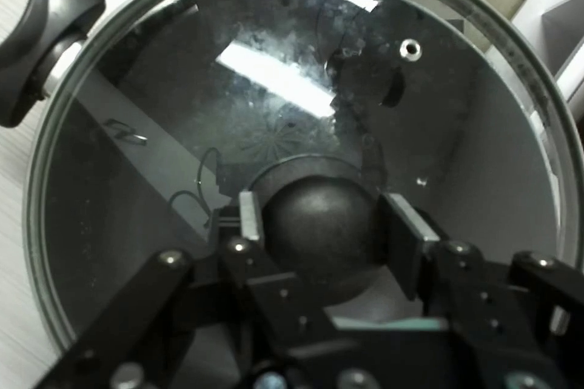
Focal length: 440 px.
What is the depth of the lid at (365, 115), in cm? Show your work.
Real size ≈ 24.4 cm
Opposite edges: (31, 169), (553, 85)
Size in the image = √((553 − 31)² + (169 − 85)²) = 529 px
Distance = focal length × real size / size in the image = 440 × 24.4 / 529 = 20.3 cm
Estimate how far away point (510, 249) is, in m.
0.207
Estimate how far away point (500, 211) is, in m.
0.207
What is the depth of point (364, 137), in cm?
20.5
